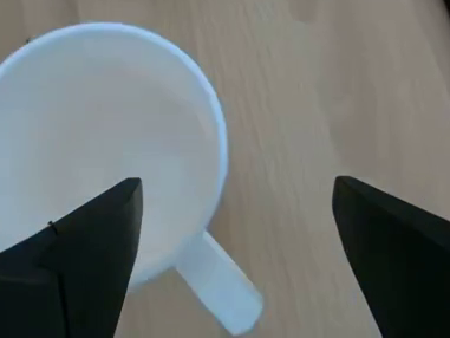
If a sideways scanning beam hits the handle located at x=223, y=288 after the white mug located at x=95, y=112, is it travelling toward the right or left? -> right
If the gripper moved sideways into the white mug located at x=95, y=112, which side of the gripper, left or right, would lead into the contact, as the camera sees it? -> left
